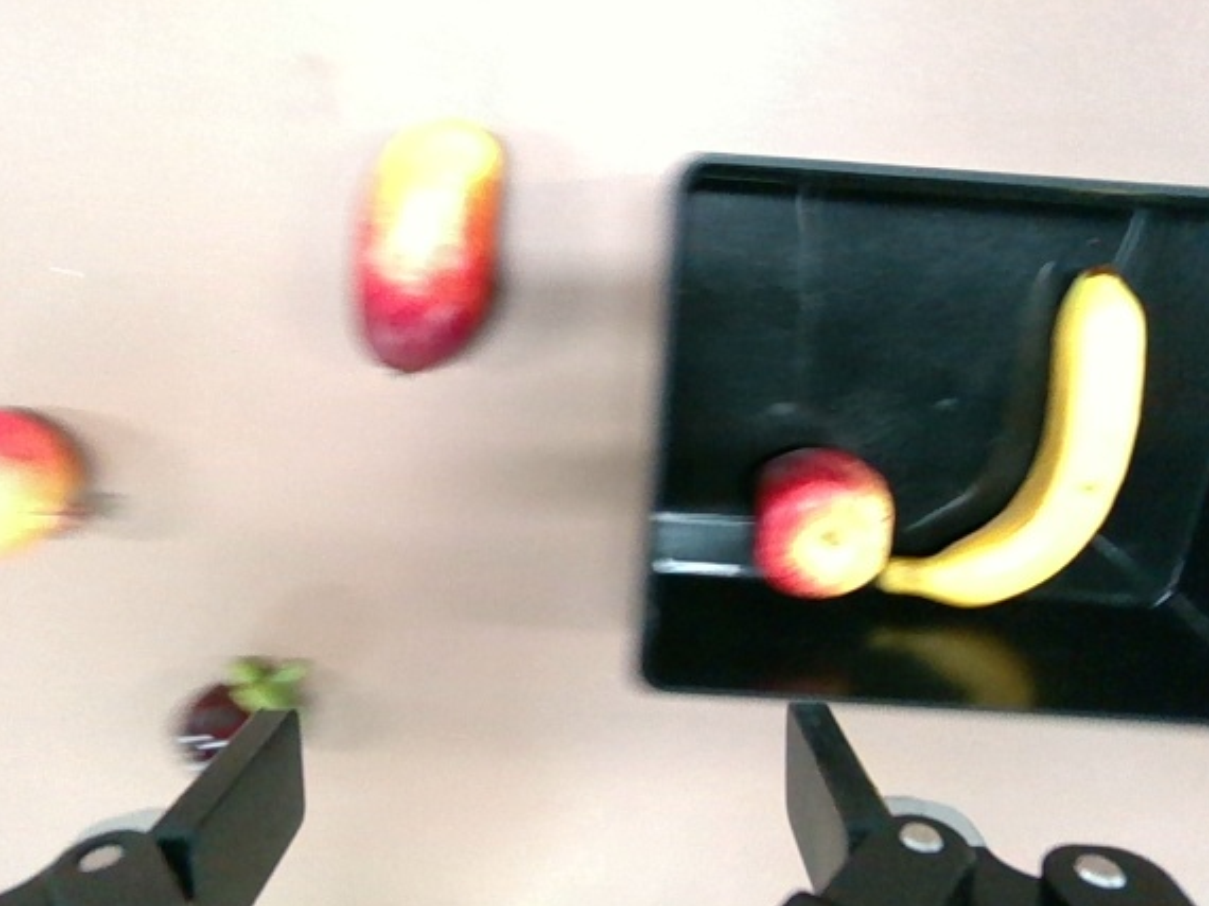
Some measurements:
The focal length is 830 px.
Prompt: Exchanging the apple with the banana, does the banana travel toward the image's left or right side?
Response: left

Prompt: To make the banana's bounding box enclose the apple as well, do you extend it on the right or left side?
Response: left

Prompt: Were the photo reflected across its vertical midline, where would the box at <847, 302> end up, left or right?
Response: left

